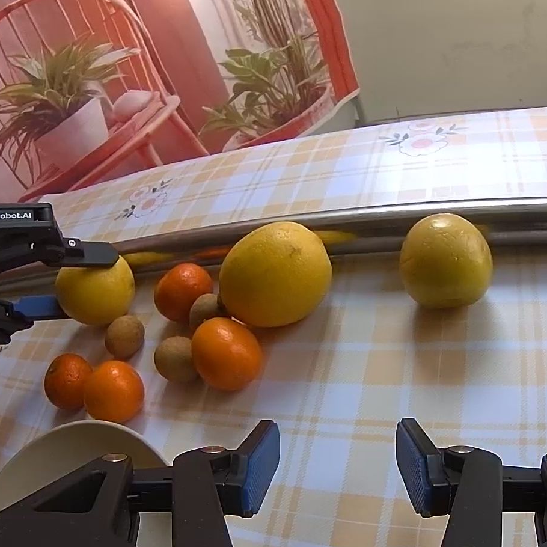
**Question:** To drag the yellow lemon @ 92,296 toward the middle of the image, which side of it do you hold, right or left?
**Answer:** Right

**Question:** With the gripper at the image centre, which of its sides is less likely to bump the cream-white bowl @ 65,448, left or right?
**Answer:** Right

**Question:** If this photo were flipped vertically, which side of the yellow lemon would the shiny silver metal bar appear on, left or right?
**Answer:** Right

